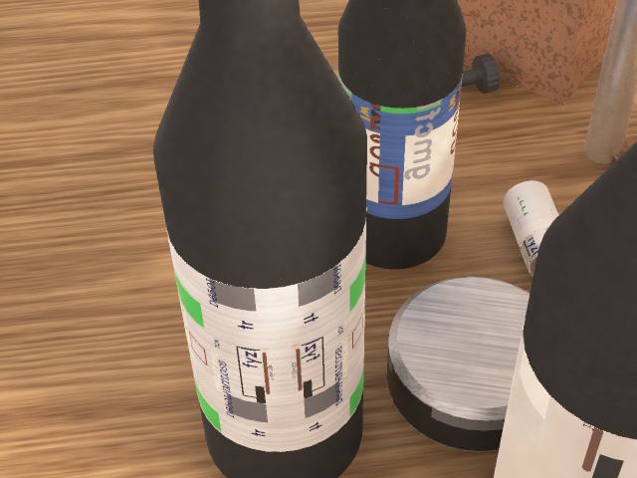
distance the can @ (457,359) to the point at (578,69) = 25.1 centimeters.
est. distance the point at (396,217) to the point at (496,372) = 10.3 centimeters.
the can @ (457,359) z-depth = 49.7 centimeters.
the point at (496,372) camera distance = 49.2 centimeters.
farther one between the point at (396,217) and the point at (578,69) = The point at (578,69).
